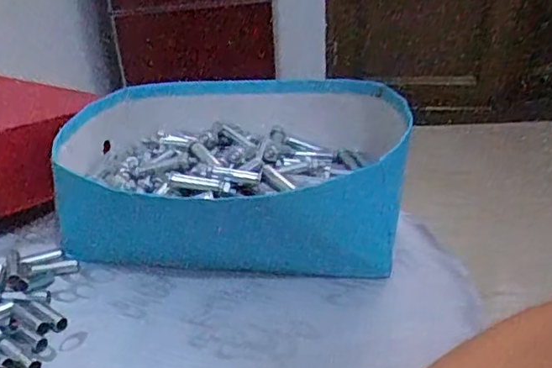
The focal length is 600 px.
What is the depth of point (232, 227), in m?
0.51
